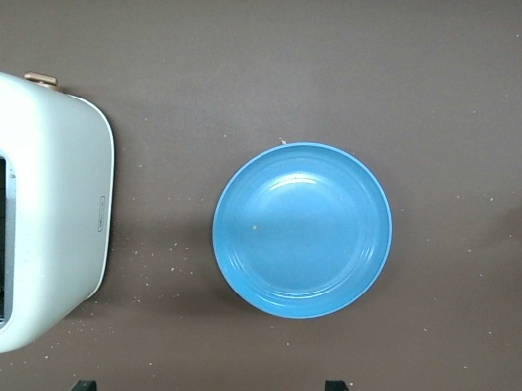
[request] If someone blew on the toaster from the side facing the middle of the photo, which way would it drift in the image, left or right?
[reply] left
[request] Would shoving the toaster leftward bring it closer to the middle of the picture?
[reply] no
